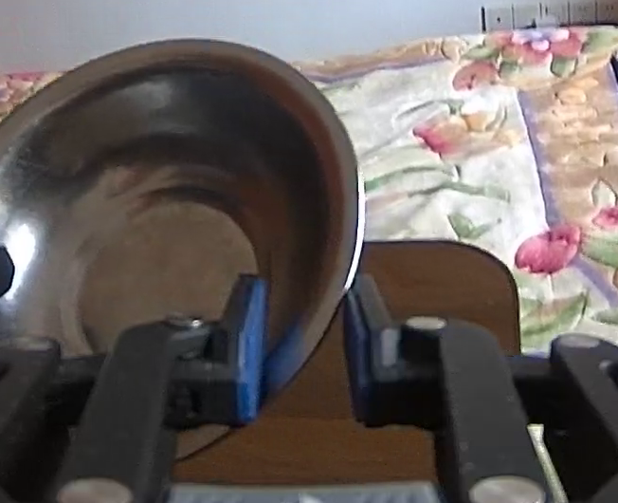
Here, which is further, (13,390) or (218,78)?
(218,78)

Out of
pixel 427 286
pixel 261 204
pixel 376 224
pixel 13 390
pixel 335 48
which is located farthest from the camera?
pixel 335 48

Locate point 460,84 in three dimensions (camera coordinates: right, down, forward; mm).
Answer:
(252, -272, 1122)

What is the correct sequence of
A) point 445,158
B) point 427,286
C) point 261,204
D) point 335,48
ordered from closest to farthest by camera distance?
point 261,204, point 427,286, point 445,158, point 335,48

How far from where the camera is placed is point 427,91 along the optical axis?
1117 mm

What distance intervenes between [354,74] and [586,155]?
0.489 metres

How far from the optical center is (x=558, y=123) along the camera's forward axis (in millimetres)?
961

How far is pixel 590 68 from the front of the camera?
3.464 ft

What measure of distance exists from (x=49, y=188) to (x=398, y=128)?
2.900 ft

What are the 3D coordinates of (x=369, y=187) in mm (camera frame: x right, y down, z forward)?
(79, -83, 914)

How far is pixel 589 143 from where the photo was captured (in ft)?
2.966

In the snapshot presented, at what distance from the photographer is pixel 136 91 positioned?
190 millimetres

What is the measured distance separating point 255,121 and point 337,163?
34 millimetres

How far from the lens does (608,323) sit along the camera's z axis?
0.627 m

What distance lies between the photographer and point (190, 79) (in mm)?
185

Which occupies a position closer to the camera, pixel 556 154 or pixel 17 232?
pixel 17 232

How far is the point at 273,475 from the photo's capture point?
25.1 centimetres

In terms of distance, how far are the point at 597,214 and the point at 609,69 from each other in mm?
392

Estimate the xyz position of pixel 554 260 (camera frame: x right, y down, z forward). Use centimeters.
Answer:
(26.6, 1.6, 73.1)

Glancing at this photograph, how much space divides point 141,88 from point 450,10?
1889 mm

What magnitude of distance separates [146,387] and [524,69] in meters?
1.133

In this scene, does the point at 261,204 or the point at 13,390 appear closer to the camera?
the point at 13,390

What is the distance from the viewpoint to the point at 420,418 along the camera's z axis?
0.320ft
